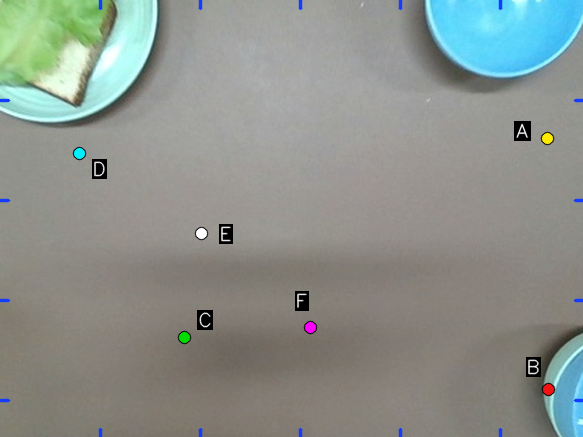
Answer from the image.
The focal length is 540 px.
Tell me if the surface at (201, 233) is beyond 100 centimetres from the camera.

No

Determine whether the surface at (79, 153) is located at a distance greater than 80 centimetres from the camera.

No

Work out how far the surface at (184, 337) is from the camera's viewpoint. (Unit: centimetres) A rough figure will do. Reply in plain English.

From the lens, the surface at (184, 337) is about 53 centimetres away.

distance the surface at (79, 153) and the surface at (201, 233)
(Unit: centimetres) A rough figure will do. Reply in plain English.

The segment joining the surface at (79, 153) and the surface at (201, 233) has a length of 14 centimetres.

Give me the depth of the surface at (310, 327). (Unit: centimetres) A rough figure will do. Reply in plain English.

From the viewpoint of this photo, the surface at (310, 327) is 54 centimetres away.

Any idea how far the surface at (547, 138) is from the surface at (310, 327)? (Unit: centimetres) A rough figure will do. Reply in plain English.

Measured in 3D, the distance from the surface at (547, 138) to the surface at (310, 327) is 29 centimetres.

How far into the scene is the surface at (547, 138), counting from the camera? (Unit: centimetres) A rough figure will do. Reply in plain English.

From the viewpoint of this photo, the surface at (547, 138) is 52 centimetres away.

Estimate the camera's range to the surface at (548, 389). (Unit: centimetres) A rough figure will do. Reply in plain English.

The camera is separated from the surface at (548, 389) by 52 centimetres.

